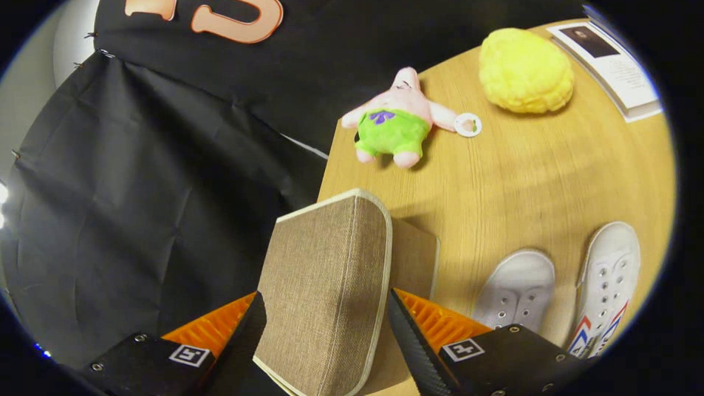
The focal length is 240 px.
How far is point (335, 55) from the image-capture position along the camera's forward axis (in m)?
0.601

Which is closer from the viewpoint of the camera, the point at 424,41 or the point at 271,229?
the point at 424,41

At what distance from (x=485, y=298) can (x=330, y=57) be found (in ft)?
2.470

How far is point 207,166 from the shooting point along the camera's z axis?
30.88 inches

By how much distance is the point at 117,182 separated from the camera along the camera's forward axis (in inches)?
22.29

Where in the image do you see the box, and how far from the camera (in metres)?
(326, 297), 0.211 metres

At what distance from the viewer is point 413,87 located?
1.496 feet

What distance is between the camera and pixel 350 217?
0.238m

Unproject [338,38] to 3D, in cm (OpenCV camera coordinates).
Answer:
(-2.2, -50.6, 53.5)

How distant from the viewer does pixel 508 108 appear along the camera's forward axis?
28.2cm

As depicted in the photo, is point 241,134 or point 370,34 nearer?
point 370,34

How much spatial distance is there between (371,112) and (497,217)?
290 millimetres

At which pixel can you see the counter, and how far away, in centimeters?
(510, 170), 29.4 centimeters

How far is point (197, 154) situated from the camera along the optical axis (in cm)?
76.3

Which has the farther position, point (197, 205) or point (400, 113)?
point (197, 205)

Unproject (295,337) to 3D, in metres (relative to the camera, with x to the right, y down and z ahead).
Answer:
(-0.055, 0.170, 0.213)

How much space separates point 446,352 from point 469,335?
0.024 metres

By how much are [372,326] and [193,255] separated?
2.525ft

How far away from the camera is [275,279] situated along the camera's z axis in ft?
0.984
